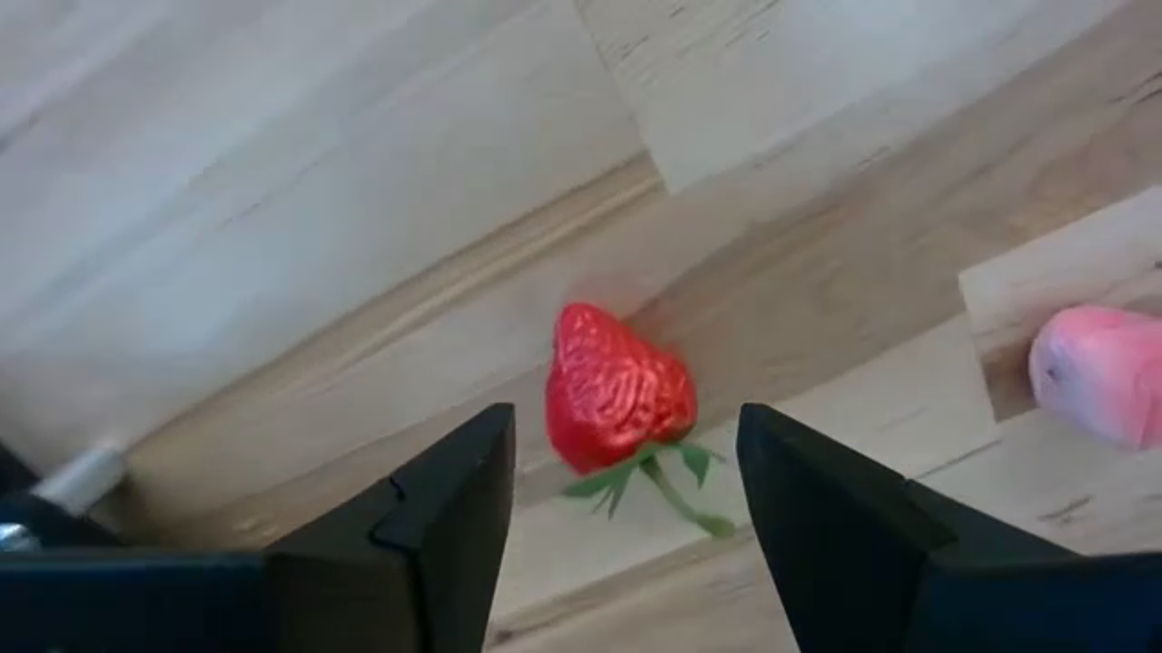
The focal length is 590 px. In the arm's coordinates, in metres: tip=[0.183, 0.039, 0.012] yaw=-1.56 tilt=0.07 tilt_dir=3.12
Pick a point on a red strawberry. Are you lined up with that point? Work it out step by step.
Red strawberry: at (618, 392)
Going straight down, the gripper lands at: (640, 434)
Error right in the image ≈ -0.004 m
Error up in the image ≈ 0.009 m
Image right, in the arm's axes = (cos(yaw), sin(yaw)) = (cos(-1.56), sin(-1.56)) = (0.011, -1.000)
Image up, in the arm's axes = (-sin(yaw), cos(yaw)) = (1.000, 0.011)
Move = error right × image right + error up × image up = -0.004 × (0.011, -1.000) + 0.009 × (1.000, 0.011) = (0.009, 0.004) m
Target = tip + move = (0.183, 0.039) + (0.009, 0.004) = (0.192, 0.043) m
Length of the move = √(0.009² + 0.004²) = 0.010 m
Lined up (within 0.02 m)? 0.010 < 0.02, so yes
